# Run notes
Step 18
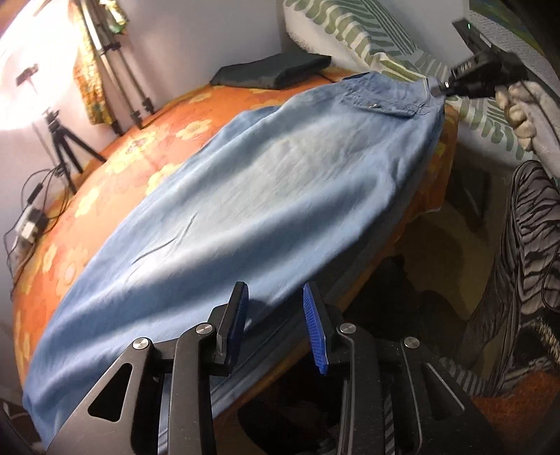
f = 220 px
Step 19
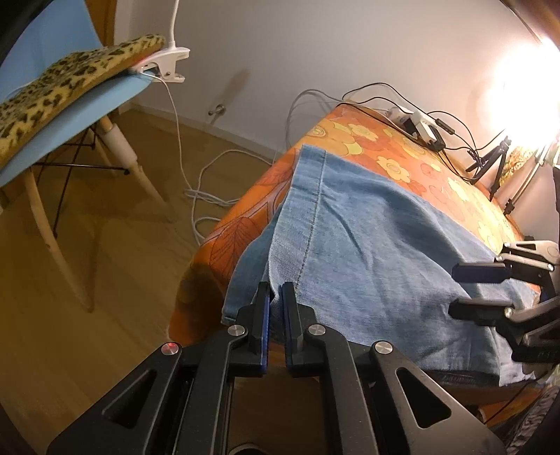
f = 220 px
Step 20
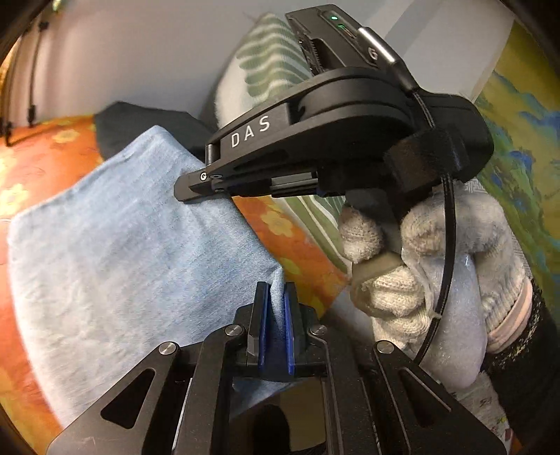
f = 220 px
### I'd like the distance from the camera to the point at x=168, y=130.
About 36.0 centimetres

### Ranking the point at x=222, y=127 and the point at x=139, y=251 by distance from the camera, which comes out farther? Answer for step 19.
The point at x=222, y=127

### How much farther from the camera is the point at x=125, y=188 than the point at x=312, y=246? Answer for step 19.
About 44.7 centimetres

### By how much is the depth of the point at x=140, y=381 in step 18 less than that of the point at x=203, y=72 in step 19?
62.3 centimetres

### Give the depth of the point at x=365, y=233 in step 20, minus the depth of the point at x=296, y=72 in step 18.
-29.5 centimetres

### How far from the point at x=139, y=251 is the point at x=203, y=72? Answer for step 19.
About 72.8 centimetres

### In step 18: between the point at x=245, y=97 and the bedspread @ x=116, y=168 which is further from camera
The point at x=245, y=97

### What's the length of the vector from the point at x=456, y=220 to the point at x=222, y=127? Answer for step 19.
About 90.4 centimetres

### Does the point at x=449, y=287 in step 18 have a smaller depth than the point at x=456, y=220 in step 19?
No

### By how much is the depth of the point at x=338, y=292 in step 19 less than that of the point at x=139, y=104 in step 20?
28.2 centimetres

